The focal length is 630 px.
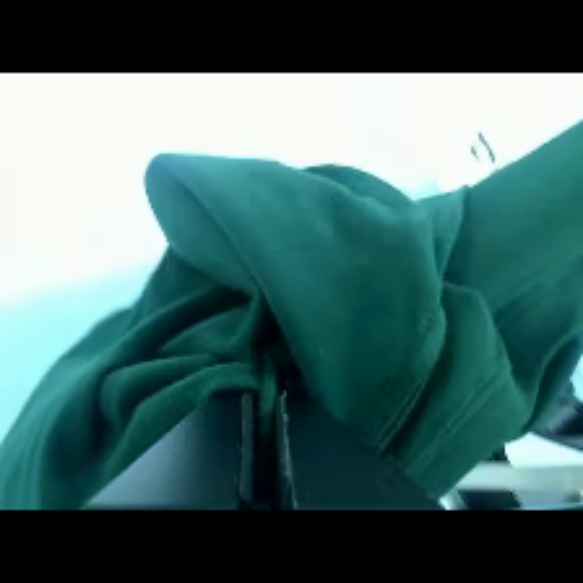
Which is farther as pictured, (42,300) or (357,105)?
(357,105)

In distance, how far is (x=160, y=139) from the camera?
0.699 meters

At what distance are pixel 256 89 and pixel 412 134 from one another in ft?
0.861

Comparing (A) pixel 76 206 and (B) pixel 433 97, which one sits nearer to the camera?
(A) pixel 76 206

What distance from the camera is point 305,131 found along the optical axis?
0.814 m

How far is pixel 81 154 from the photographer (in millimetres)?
643

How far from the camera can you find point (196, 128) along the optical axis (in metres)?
0.731

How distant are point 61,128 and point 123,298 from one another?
195 millimetres

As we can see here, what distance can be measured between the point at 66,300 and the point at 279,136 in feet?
1.185

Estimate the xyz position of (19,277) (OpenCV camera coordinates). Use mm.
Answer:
(-225, -22, 557)

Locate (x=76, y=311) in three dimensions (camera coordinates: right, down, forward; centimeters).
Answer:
(-17.8, 0.9, 57.0)

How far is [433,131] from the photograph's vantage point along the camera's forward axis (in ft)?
3.133

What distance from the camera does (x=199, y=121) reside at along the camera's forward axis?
0.737 metres

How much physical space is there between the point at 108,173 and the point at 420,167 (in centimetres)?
46.7

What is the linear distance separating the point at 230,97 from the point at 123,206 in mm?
228

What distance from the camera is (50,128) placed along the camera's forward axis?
63.8 cm

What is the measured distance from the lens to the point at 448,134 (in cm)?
97.5

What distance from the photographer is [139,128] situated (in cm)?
69.1

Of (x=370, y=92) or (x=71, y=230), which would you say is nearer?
(x=71, y=230)

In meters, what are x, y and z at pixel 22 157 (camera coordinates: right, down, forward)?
(-0.243, -0.141, 0.609)

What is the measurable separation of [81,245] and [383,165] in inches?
17.79
